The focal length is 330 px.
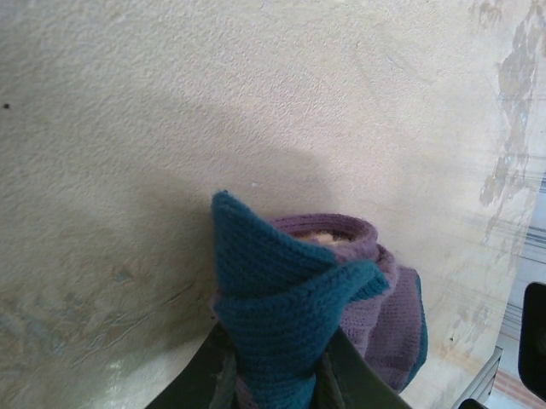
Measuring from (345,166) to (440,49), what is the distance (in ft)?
0.27

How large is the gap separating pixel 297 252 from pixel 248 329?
1.8cm

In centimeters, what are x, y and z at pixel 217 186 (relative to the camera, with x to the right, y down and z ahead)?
(-1.4, -0.4, 9.0)

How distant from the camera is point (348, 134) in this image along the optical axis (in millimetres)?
123

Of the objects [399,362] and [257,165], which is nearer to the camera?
[257,165]

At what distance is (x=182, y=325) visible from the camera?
0.09 meters

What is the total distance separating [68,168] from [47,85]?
1.6 cm

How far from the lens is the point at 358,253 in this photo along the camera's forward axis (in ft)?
0.28

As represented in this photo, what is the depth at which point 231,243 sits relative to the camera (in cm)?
7.0

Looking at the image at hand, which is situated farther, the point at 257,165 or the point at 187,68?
the point at 257,165

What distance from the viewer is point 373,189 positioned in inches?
5.63

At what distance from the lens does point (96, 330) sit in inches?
3.03

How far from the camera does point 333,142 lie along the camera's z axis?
11.8cm

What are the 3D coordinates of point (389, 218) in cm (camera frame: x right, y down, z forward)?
(5.7, 0.8, 15.9)

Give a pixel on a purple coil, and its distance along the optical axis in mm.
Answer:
(341,234), 101 mm

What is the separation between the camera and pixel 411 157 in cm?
16.0

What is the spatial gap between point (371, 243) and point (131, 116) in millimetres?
69

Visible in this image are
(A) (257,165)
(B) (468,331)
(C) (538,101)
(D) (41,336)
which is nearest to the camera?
(D) (41,336)
